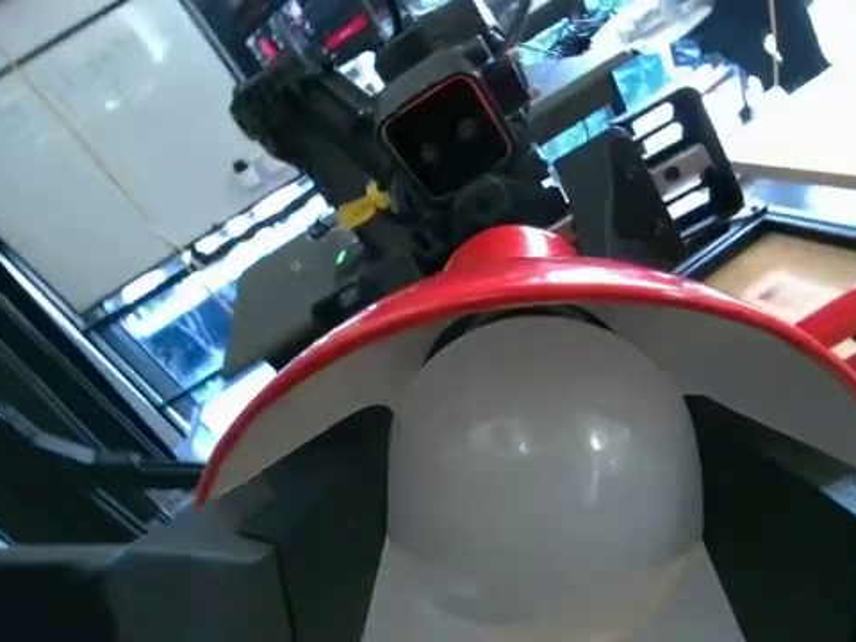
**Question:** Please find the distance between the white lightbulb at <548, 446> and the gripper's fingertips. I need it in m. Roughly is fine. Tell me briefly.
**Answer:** About 0.03 m.

